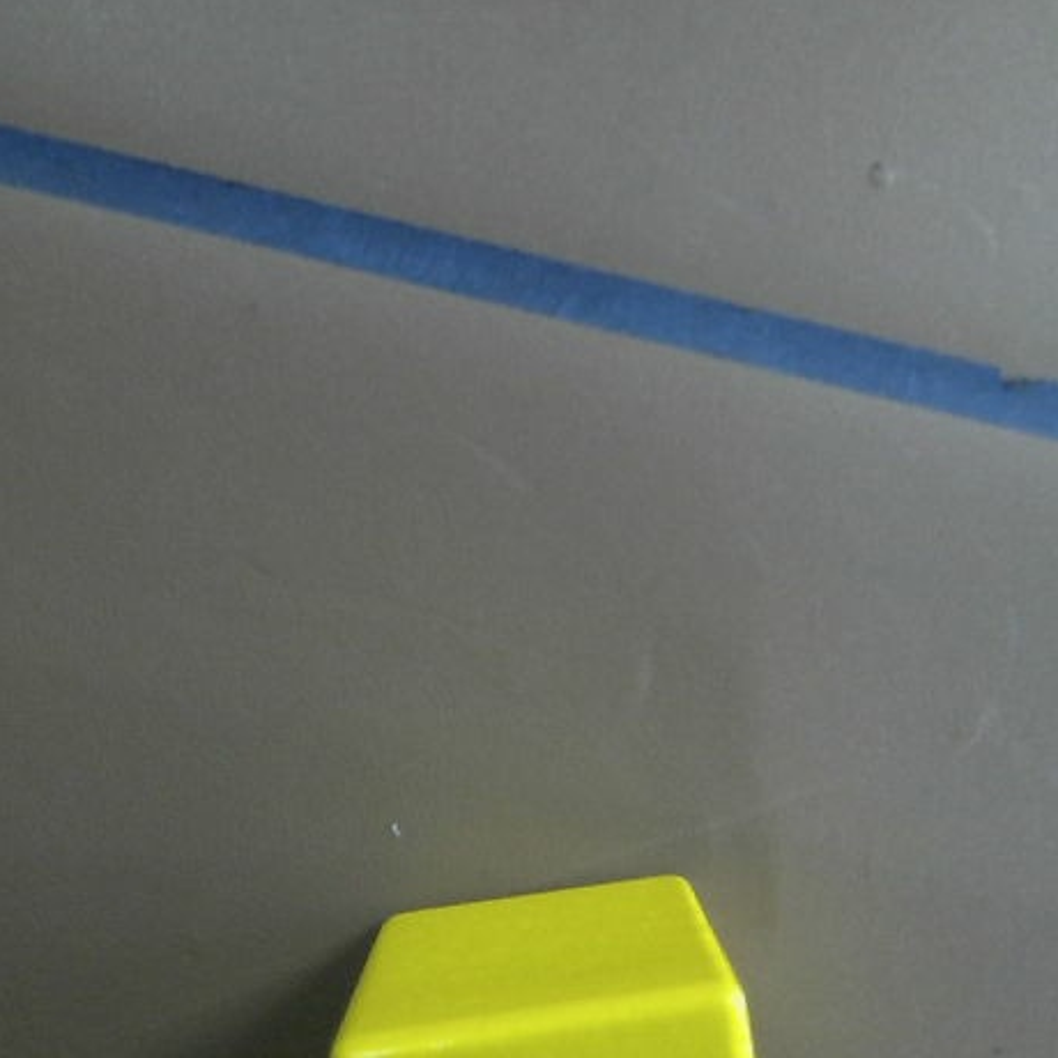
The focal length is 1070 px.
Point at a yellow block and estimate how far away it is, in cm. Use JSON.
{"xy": [596, 971], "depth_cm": 13.6}
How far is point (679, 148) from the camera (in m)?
0.180
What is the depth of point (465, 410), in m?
0.177
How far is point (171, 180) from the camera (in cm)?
17.8
